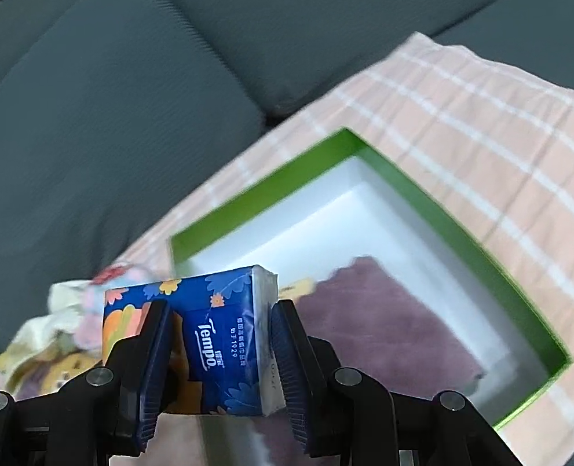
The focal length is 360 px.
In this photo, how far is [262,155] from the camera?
1.500 ft

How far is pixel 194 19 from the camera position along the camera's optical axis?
0.430 m

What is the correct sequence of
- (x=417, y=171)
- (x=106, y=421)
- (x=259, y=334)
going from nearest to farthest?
1. (x=106, y=421)
2. (x=259, y=334)
3. (x=417, y=171)

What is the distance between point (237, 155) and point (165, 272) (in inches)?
7.54

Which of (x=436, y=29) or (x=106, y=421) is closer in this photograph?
(x=106, y=421)

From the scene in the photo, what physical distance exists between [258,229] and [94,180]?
24.6 cm

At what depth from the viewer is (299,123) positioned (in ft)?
1.495

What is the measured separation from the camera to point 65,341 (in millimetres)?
370

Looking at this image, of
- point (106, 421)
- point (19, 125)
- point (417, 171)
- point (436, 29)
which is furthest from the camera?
point (436, 29)

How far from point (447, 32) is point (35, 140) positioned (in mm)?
645

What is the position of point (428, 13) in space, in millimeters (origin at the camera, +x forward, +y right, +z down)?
(458, 243, -337)

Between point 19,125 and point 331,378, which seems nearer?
point 331,378

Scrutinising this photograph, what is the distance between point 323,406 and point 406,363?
0.166m

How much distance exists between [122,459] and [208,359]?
0.906 ft

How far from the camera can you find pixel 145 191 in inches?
17.83

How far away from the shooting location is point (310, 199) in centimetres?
34.6

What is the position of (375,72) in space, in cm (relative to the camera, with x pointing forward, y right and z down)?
(44.0, 12.7, -21.2)

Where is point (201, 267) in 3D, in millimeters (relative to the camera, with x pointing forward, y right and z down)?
(348, -85, 35)

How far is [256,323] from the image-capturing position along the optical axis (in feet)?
0.343

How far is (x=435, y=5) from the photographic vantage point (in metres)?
0.455

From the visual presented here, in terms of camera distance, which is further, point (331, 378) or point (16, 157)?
point (16, 157)

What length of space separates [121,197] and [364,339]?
0.367 metres

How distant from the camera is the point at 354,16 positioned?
1.451ft
